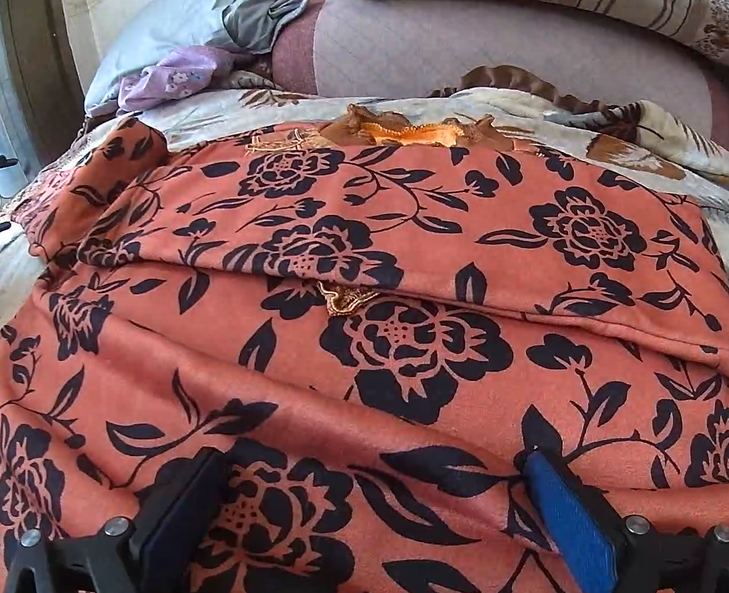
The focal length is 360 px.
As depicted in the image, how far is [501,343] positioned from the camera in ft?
0.437

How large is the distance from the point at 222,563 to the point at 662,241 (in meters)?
0.269

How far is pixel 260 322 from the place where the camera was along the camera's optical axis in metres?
0.150

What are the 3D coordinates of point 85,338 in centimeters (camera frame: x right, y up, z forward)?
(-13.8, -1.5, 13.6)

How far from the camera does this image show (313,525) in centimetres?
8.7

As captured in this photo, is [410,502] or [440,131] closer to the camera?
[410,502]

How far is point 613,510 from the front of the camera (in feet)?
0.195

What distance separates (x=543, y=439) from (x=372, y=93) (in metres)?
0.510

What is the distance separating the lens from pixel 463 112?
35.3 cm

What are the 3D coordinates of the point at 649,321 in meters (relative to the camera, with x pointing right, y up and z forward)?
(0.130, -0.006, 0.125)

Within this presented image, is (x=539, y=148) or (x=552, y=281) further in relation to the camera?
(x=539, y=148)

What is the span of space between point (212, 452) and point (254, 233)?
128mm

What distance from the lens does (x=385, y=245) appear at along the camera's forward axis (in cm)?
17.1

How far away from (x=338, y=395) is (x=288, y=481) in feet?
0.118

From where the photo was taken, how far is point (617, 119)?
318mm

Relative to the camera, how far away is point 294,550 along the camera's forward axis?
0.263ft

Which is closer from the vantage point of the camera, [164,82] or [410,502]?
[410,502]

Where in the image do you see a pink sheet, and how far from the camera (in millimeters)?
(482,62), 396 millimeters
